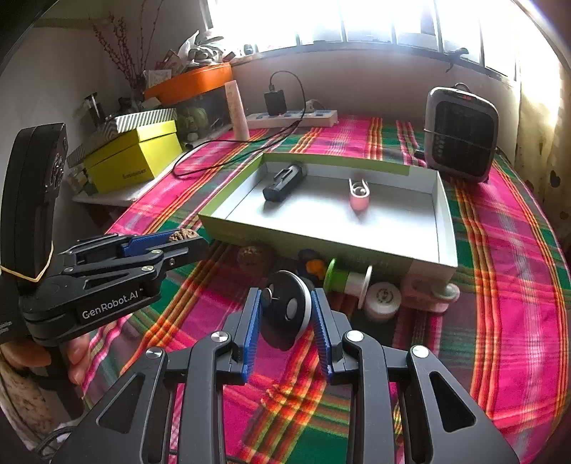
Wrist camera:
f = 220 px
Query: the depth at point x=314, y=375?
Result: 12.7 cm.
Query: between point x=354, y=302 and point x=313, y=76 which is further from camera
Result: Point x=313, y=76.
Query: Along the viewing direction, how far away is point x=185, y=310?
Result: 18.0 cm.
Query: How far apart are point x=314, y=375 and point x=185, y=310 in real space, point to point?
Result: 12.6 cm.
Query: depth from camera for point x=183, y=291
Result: 19.6 cm.
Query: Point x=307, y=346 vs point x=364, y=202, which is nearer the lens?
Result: Point x=307, y=346.
